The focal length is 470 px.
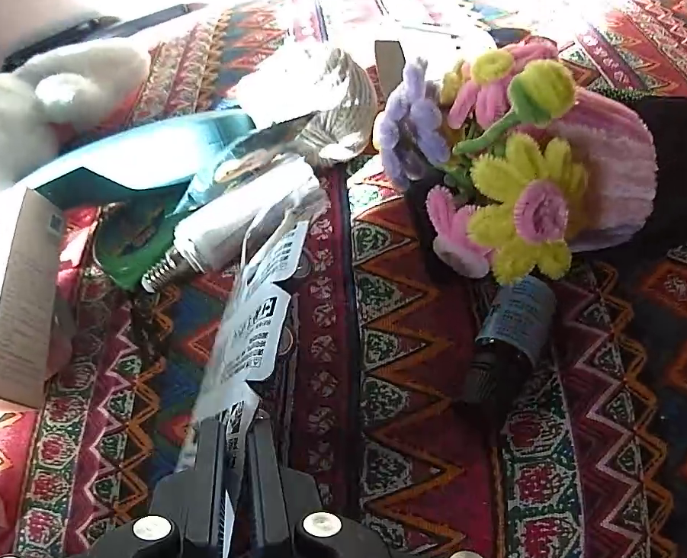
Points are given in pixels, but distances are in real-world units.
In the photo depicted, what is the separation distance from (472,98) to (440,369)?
90 millimetres

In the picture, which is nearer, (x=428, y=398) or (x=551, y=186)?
(x=551, y=186)

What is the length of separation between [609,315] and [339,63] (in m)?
0.152

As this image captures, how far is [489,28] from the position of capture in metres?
0.258

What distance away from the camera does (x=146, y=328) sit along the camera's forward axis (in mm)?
192

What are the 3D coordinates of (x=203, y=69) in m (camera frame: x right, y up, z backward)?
(-0.089, 0.147, -0.291)

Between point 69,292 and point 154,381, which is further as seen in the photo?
point 69,292

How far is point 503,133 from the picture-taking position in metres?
0.122

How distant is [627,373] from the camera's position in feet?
0.480

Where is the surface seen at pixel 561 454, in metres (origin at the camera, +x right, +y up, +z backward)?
(0.076, -0.055, -0.138)

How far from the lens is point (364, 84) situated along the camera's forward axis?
7.92 inches

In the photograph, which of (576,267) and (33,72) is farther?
(33,72)

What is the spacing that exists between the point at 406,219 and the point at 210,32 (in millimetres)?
244

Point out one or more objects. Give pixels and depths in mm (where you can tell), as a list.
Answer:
- tan carton [25,296]
- white plush toy [17,120]: 231 mm
- dark small bottle [505,341]: 145 mm
- pipe-cleaner flower bouquet [528,158]: 116 mm
- thin white battery blister card [254,326]: 136 mm
- teal box [132,158]: 191 mm

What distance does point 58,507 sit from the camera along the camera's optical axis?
0.501ft

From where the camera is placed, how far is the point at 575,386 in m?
0.148

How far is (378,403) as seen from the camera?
0.521ft

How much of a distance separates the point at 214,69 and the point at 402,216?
0.182 metres
